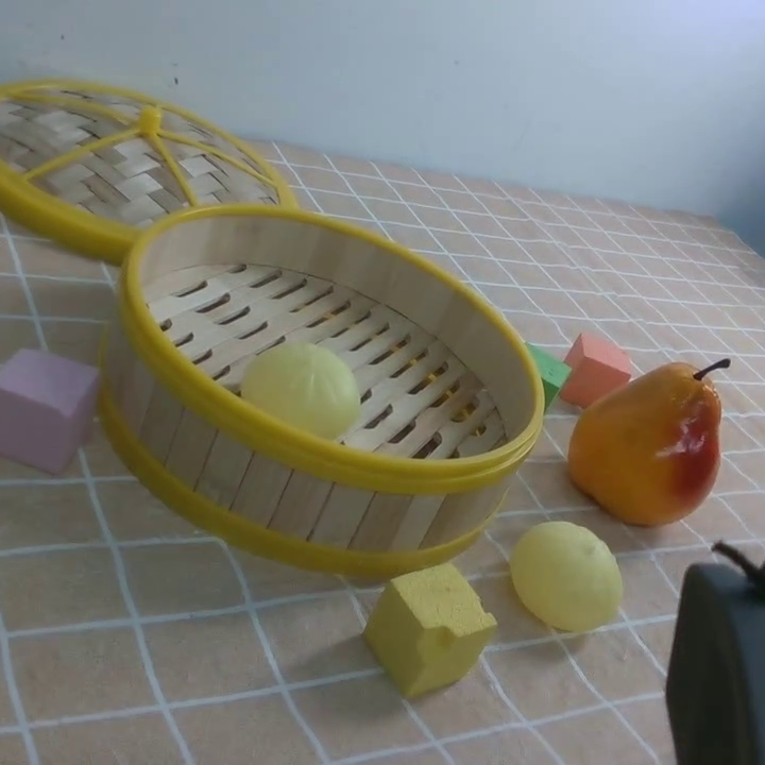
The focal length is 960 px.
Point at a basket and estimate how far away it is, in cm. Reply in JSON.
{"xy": [254, 277], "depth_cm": 55.1}
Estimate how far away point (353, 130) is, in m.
0.855
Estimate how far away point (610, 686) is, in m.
0.446
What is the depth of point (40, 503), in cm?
39.5
